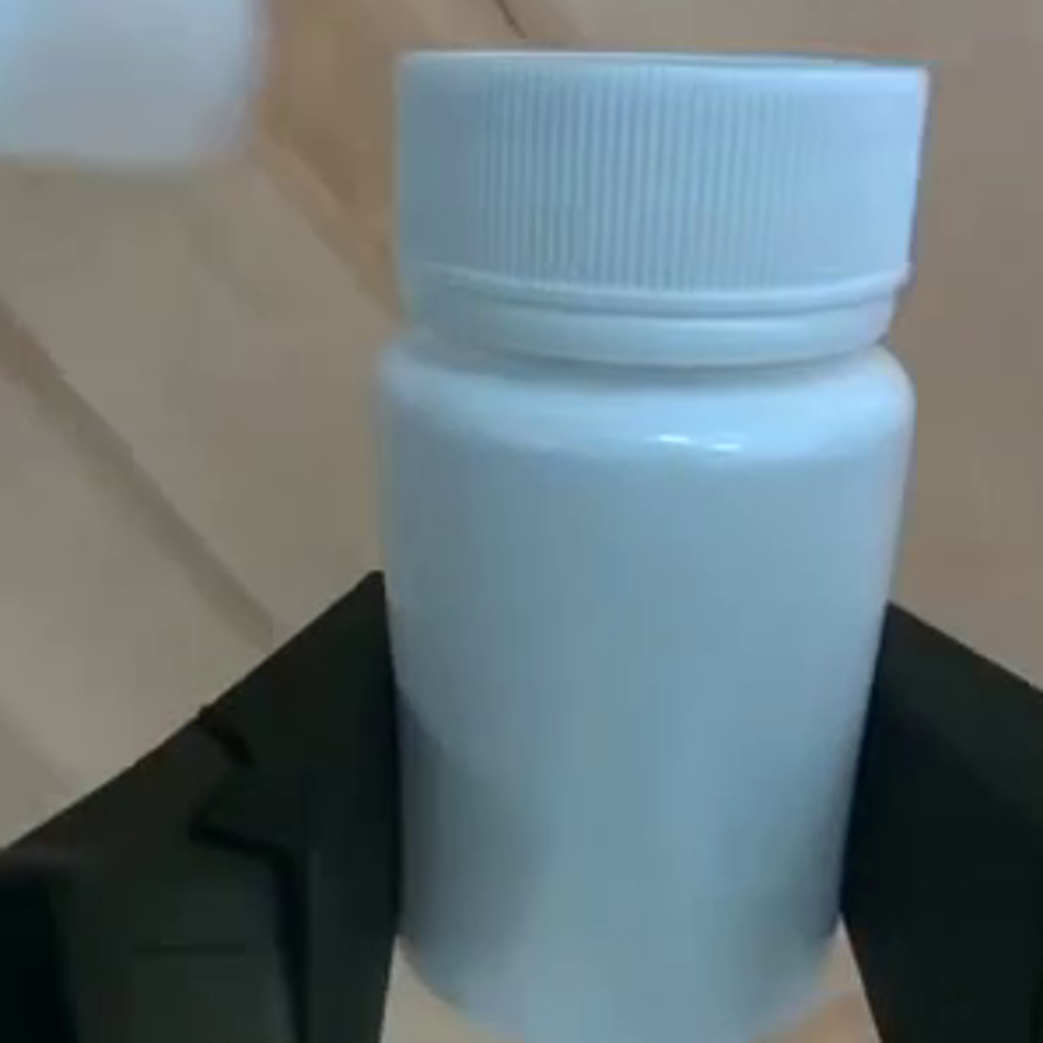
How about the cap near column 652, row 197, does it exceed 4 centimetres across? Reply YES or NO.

NO

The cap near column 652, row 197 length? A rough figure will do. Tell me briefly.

Approximately 3 centimetres.

